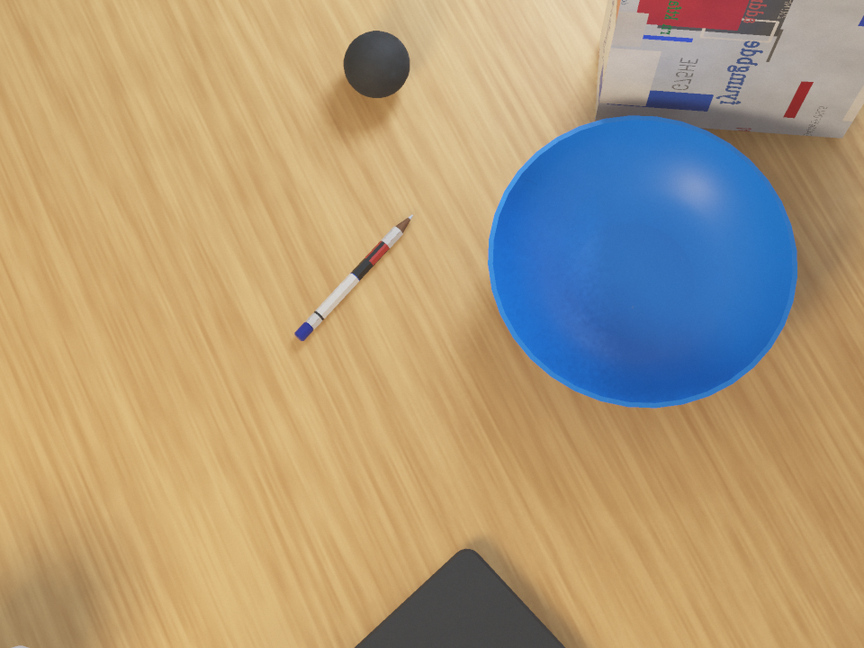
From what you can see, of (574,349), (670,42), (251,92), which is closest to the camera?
(670,42)

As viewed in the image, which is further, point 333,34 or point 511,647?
point 333,34

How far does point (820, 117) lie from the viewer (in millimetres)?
927

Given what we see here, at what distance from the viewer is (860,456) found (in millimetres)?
896

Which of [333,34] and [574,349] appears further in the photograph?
[333,34]

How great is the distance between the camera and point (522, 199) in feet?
2.983

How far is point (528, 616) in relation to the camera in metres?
0.860

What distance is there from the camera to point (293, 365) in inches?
36.11

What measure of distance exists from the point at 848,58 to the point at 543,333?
0.238m

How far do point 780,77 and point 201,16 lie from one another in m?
0.381

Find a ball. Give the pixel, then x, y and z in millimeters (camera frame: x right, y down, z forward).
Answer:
(376, 64), at (-35, -163, 929)

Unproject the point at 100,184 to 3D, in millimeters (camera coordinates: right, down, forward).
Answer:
(-213, -90, 953)

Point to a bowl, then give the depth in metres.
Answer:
[643, 261], 0.929 metres

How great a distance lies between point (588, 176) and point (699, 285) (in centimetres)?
9.7

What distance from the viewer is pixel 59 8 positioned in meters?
0.989

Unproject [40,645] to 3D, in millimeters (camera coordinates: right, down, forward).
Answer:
(-230, 189, 871)

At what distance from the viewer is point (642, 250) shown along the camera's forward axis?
0.931 meters

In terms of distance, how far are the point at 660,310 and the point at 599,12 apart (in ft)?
0.692

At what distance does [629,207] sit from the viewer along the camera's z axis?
93.8cm
